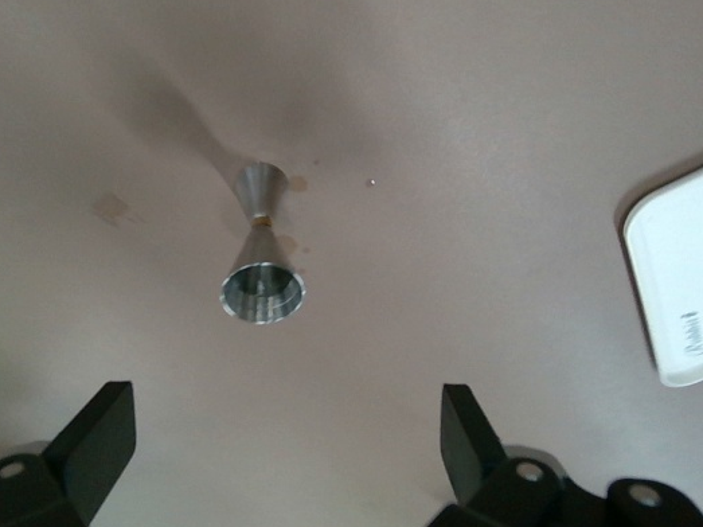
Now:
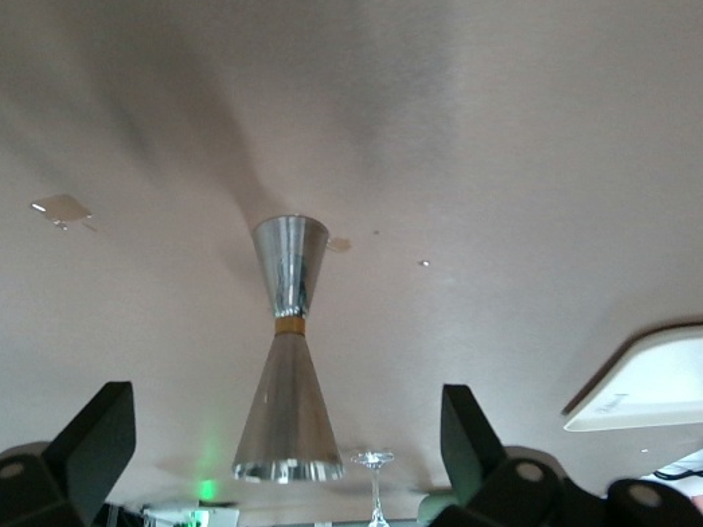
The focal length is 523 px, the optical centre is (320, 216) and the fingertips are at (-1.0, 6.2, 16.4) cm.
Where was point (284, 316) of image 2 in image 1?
[254, 221]
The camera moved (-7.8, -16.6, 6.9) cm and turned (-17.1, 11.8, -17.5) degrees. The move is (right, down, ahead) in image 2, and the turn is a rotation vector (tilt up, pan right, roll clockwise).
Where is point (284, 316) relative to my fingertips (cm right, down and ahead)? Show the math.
Same point in image 1: (254, 221)
Lens distortion: small
Without the rotation = (254, 221) rotated by (17.1, -11.8, 17.5) degrees = (162, 18)
Parallax in y = 18 − 316 = -298 px
Pixels from centre = 18 − 216 = -198 px
Depth = (focal length × move down − pixels from centre × move ahead) ÷ parallax = (523 × (-16.6) − (-198) × 6.9) ÷ (-298) = (-8681.8 − (-1366.2)) ÷ (-298) = -7315.6 ÷ (-298) = 24.5 cm
Right of the camera = (x − centre x) × depth ÷ focal length = (284 − 320) × 24.5 ÷ 523 = -1.7 cm
Down from the camera = (y − centre y) × depth ÷ focal length = (316 − 216) × 24.5 ÷ 523 = 4.7 cm
Offset = (right, down, depth) − fingertips = (-1.7, 4.7, 24.5) − (-1.0, 6.2, 16.4) = (-0.7, -1.5, 8.1) cm
Between the fingers? no
